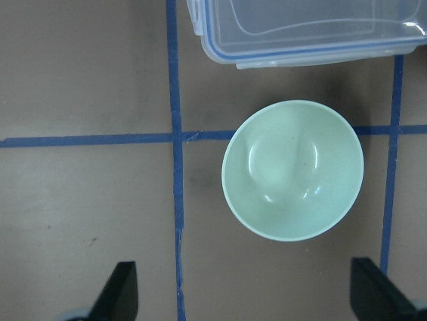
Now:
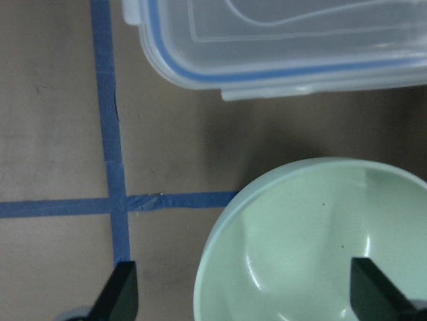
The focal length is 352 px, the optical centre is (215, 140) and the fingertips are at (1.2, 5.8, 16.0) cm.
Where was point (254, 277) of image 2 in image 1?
[253, 178]
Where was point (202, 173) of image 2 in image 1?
[224, 119]
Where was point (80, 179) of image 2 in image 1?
[157, 121]
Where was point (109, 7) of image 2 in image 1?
[176, 27]
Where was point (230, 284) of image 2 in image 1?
[240, 179]
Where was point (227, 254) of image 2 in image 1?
[238, 162]
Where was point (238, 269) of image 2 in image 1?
[244, 173]
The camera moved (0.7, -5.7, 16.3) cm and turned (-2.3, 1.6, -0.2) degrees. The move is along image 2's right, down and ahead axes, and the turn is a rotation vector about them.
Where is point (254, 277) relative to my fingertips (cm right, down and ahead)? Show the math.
In image 1: (253, 178)
Lens distortion: small
Without the rotation = (253, 178) rotated by (2.3, -1.6, 0.2) degrees = (243, 164)
Parallax in y = 164 − 277 = -113 px
Pixels from centre = 164 − 140 = 24 px
Depth = (focal length × move down − pixels from centre × move ahead) / parallax = (352 × (-5.7) − 24 × 16.3) / (-113) = (-2006.4 − 391.2) / (-113) = -2397.6 / (-113) = 21.2 cm
Right of the camera = (x − centre x) × depth / focal length = (254 − 215) × 21.2 / 352 = 2.3 cm
Down from the camera = (y − centre y) × depth / focal length = (277 − 140) × 21.2 / 352 = 8.3 cm
Offset = (right, down, depth) − fingertips = (2.3, 8.3, 21.2) − (1.2, 5.8, 16.0) = (1.1, 2.5, 5.2) cm
Between the fingers? no
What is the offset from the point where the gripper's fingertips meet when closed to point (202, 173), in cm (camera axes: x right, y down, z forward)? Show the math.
In image 1: (224, 119)
Lens distortion: small
Without the rotation = (224, 119) rotated by (2.3, -1.6, 0.2) degrees = (214, 105)
Parallax in y = 105 − 173 = -68 px
Pixels from centre = 105 − 140 = -35 px
Depth = (focal length × move down − pixels from centre × move ahead) / parallax = (352 × (-5.7) − (-35) × 16.3) / (-68) = (-2006.4 − (-570.5)) / (-68) = -1435.9 / (-68) = 21.1 cm
Right of the camera = (x − centre x) × depth / focal length = (202 − 215) × 21.1 / 352 = -0.8 cm
Down from the camera = (y − centre y) × depth / focal length = (173 − 140) × 21.1 / 352 = 2.0 cm
Offset = (right, down, depth) − fingertips = (-0.8, 2.0, 21.1) − (1.2, 5.8, 16.0) = (-2.0, -3.8, 5.1) cm
Between the fingers? no
